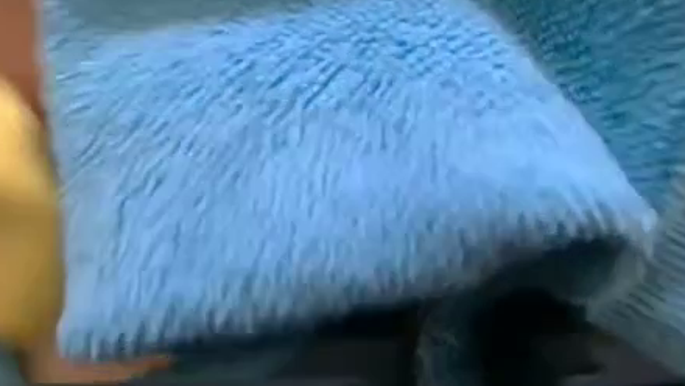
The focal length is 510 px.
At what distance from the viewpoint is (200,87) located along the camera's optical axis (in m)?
0.080

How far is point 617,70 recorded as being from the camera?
7.9 centimetres

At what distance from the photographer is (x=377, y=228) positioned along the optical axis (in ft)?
0.234

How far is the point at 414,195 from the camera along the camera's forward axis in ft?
0.233

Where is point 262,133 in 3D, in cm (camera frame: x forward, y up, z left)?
(7.7, 0.9, 1.2)

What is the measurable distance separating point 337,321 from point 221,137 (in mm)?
32

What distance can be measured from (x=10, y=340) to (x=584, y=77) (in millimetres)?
124

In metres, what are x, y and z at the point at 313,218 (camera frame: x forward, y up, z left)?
(0.073, -0.004, 0.004)

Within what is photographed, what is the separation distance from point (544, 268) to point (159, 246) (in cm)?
6.0

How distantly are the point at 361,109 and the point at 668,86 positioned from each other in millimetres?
50

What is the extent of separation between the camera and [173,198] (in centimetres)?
7.9

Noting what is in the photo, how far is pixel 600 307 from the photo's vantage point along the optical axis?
0.083 metres

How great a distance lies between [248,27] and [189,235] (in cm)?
3.4

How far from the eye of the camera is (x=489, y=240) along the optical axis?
0.225ft

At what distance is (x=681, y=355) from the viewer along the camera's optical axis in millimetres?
85

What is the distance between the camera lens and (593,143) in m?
0.075

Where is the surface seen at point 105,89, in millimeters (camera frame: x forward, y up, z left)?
(85, 16, 37)
